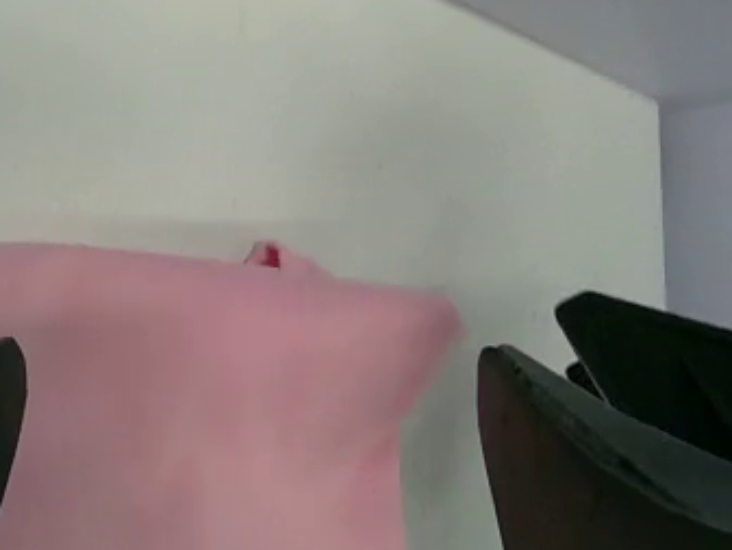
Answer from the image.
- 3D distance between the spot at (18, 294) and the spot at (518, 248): 13.8 inches.
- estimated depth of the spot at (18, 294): 8.1 inches.
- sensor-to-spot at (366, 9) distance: 15.0 inches.
